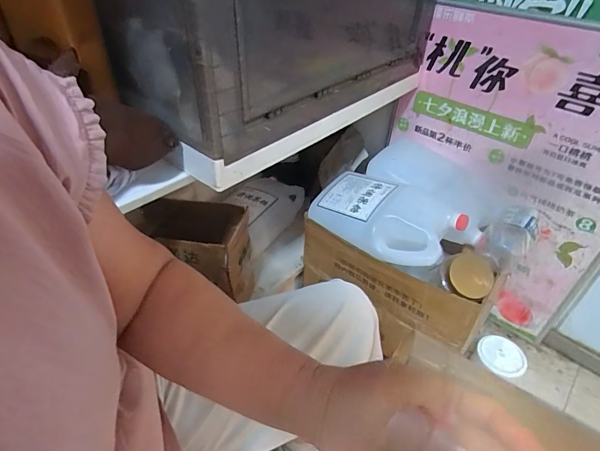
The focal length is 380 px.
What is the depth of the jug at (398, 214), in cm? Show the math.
Opposite edges: (324, 189), (443, 253)
Physical span ≈ 31.1 cm
Span in the image = √((443 − 324)² + (253 − 189)²) = 135 px
Distance = focal length × physical span / span in the image = 380 × 31.1 / 135 = 87.5 cm
